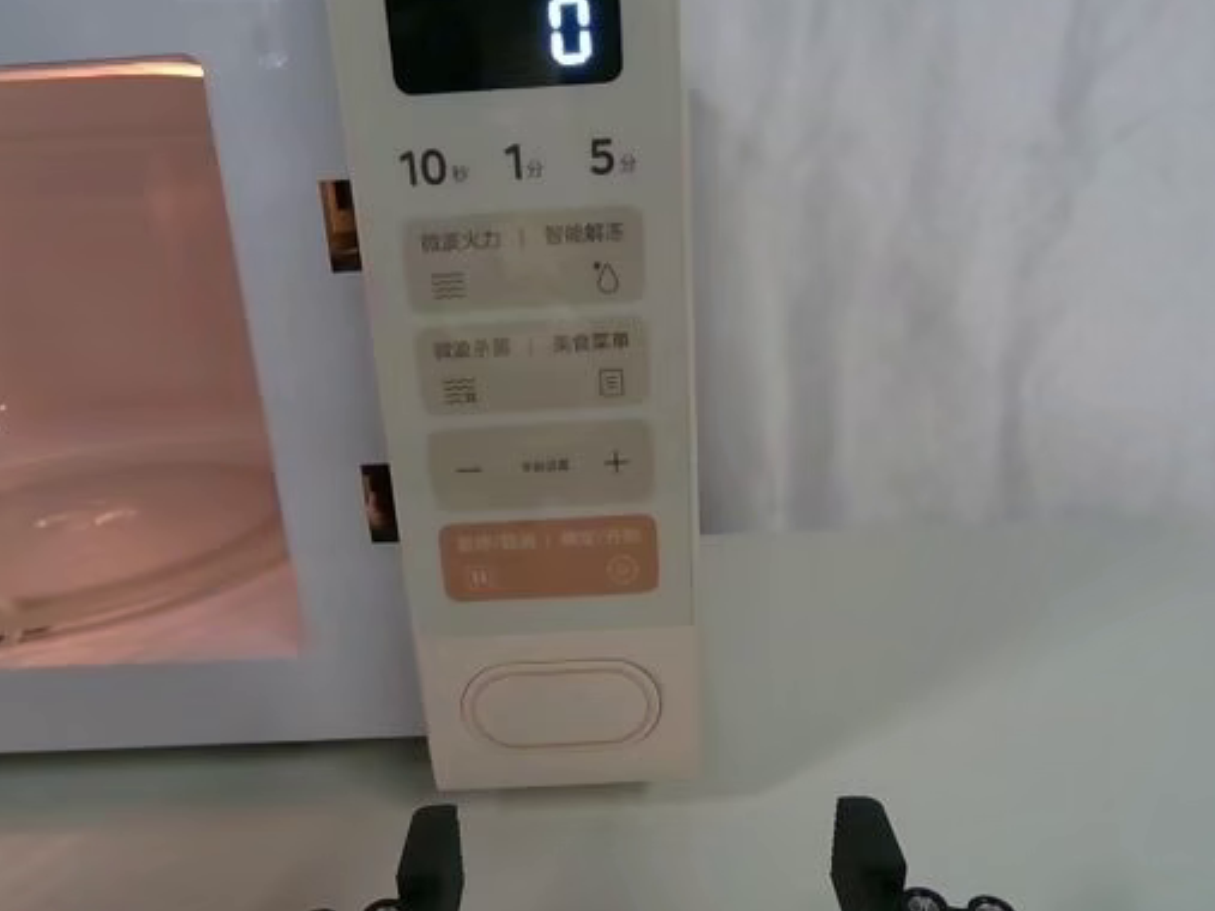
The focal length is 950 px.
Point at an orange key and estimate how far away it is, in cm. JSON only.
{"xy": [552, 564], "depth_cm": 25.5}
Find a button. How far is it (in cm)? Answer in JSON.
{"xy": [559, 703], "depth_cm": 27.1}
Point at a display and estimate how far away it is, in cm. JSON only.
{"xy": [502, 32], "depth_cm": 21.0}
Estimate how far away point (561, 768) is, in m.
0.279
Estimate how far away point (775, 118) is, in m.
0.497
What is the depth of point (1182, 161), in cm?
49.1
